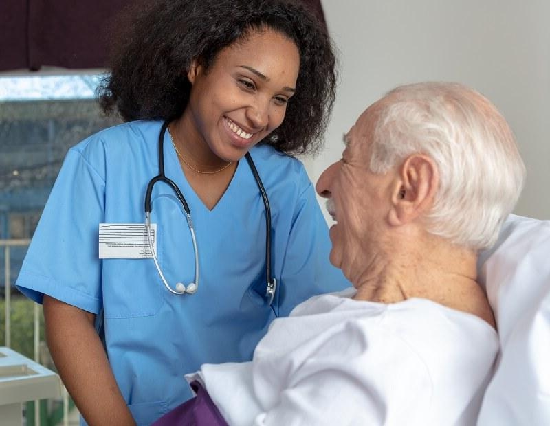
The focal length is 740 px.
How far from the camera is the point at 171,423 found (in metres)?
1.08

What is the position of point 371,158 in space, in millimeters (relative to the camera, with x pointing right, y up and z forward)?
(133, 75, 1014)

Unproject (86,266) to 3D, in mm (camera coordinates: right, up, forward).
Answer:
(-348, -99, 1365)

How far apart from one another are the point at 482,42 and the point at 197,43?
1.63 metres

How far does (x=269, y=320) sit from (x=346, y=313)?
22.7 inches

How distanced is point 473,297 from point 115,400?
0.63 metres

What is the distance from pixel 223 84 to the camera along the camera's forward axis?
1412 mm

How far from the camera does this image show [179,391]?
1359mm

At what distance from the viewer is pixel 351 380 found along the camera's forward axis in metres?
0.84

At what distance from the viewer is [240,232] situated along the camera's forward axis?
58.7 inches

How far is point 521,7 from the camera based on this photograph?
261cm

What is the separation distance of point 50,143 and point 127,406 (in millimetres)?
2447

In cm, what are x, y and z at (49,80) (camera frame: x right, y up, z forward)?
(-106, 62, 345)

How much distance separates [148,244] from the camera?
1.38 m

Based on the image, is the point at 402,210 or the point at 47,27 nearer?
the point at 402,210

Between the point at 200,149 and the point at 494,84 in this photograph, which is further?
the point at 494,84

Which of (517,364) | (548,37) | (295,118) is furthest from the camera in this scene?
(548,37)

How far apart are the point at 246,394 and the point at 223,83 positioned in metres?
0.65

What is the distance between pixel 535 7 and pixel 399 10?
0.54 meters

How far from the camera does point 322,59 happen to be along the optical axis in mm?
1626

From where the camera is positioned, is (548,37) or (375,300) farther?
(548,37)

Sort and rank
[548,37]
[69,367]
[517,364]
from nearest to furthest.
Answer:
[517,364] < [69,367] < [548,37]

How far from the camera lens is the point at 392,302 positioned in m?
0.97
